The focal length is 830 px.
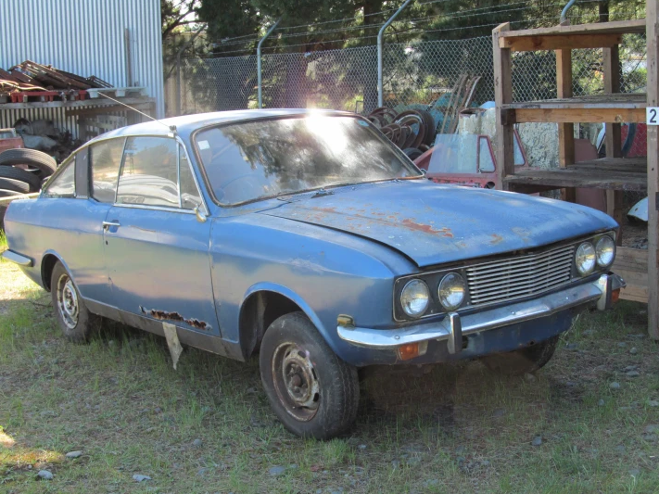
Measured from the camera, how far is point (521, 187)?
22.5 ft

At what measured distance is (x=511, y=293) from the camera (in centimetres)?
408

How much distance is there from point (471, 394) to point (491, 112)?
6.17 metres

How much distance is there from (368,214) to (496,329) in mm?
884

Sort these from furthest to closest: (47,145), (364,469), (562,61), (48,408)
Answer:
(47,145) > (562,61) > (48,408) > (364,469)

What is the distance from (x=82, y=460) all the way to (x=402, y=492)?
67.6 inches

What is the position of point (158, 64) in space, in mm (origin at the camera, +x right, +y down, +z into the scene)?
(-4054, -4341, 19595)

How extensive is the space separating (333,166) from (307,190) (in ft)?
1.13

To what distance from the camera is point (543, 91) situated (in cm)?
1294

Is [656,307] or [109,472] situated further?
[656,307]

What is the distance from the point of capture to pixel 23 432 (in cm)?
471

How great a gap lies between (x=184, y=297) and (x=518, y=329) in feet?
6.33

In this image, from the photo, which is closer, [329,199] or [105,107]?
[329,199]

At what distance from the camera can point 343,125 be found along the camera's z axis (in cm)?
548

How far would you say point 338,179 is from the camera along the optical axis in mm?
5058

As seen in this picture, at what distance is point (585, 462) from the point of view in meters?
3.93

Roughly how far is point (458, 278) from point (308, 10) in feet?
46.2

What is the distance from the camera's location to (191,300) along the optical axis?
477 centimetres

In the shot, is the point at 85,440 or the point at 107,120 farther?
the point at 107,120

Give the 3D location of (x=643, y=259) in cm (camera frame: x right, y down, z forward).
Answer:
(229, 9, 602)

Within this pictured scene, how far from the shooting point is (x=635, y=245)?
8.82 metres

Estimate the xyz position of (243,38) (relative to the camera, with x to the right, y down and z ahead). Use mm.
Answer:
(-2129, -5151, 20367)

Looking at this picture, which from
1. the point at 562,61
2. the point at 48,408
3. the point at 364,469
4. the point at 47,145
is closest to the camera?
the point at 364,469
